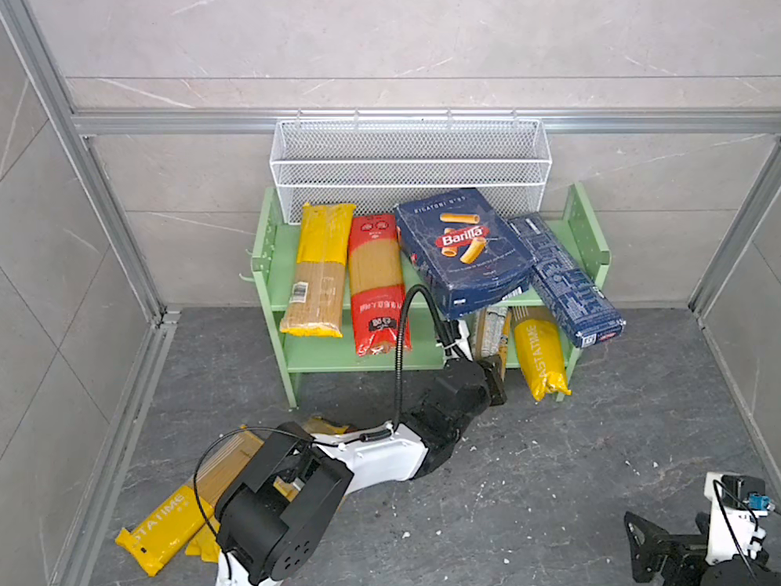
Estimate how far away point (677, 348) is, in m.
1.168
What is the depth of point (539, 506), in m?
0.944
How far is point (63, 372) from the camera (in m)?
0.946
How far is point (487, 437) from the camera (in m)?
1.025
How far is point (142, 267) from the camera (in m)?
1.161
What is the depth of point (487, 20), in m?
0.828
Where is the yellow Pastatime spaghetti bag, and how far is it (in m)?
(539, 347), 0.942 m
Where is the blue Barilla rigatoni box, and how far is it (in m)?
(474, 256), 0.834 m
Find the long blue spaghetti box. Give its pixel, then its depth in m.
(589, 319), 0.782 m
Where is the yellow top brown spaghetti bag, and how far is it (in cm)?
(318, 292), 82.6 cm
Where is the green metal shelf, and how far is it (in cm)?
(591, 247), 82.3 cm
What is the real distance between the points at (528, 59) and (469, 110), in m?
0.114
